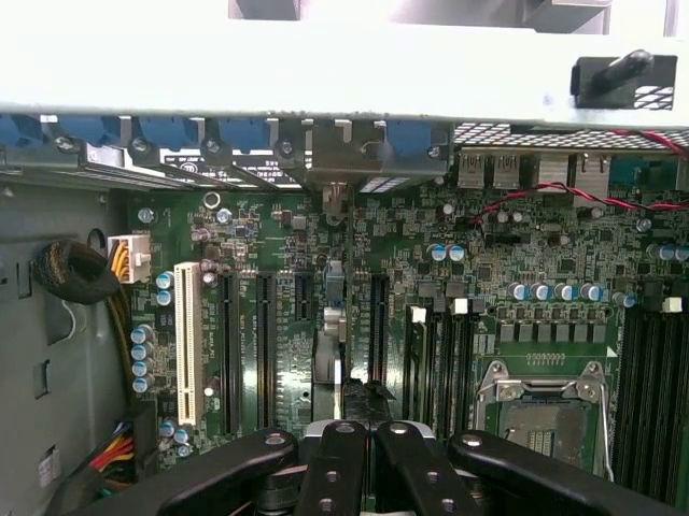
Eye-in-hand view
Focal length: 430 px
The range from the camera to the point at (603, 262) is 23.4 centimeters.
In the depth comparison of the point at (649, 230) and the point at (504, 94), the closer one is the point at (504, 94).
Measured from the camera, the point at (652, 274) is 23.5 centimeters away.
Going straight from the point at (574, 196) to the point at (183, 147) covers 17.4 centimeters.
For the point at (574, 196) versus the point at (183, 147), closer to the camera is the point at (183, 147).
